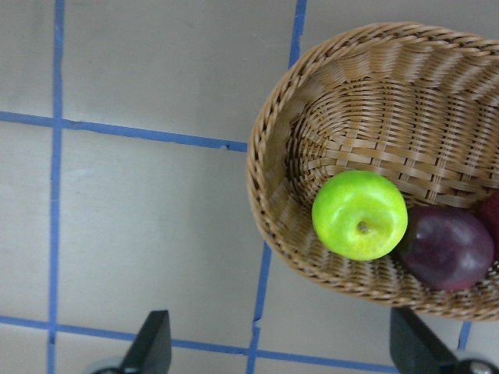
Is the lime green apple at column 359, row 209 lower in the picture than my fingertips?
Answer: no
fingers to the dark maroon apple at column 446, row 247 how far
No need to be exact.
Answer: 224 mm
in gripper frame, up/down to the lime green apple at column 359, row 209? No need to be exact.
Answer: up 21 mm
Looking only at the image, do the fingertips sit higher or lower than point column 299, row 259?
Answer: lower
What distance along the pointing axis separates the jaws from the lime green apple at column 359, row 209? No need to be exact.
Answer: 156 mm
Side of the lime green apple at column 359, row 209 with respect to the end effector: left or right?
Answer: right
